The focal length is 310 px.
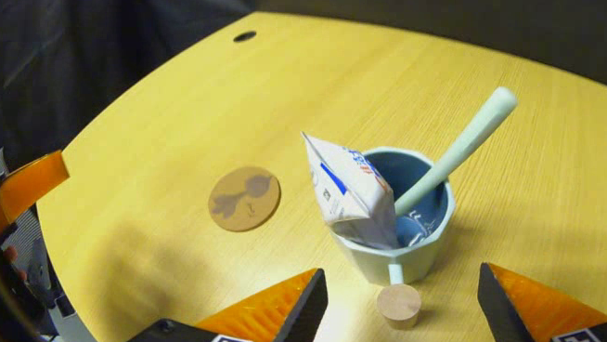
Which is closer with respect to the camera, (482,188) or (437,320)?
(437,320)

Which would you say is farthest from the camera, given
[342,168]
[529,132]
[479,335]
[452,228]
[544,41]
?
[544,41]

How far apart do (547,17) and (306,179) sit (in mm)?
444

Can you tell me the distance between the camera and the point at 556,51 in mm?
307

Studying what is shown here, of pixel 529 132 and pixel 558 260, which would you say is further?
pixel 529 132

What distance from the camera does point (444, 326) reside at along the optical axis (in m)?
0.18

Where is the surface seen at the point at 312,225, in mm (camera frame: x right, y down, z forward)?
(6, 57, 275)

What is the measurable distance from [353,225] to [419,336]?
149 millimetres

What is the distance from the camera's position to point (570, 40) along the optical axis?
0.907 ft

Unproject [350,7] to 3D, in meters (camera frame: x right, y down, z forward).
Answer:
(0.068, -0.359, 0.502)

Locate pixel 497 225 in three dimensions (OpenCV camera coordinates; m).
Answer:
(0.163, 0.058, 0.215)

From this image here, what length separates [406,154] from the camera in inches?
6.86

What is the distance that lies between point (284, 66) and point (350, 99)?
0.526 ft

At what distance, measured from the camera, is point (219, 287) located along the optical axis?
25.9 centimetres

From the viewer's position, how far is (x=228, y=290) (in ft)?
0.84

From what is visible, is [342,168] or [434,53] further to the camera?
[434,53]

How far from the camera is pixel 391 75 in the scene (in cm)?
38.3

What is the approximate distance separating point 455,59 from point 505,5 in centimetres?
14.1

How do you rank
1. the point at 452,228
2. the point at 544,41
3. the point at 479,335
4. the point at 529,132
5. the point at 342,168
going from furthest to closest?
1. the point at 544,41
2. the point at 529,132
3. the point at 452,228
4. the point at 479,335
5. the point at 342,168

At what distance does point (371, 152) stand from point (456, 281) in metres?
0.14

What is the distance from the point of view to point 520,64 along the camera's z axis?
0.34 meters

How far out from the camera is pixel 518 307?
0.08 m

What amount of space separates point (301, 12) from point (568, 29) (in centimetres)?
53.6
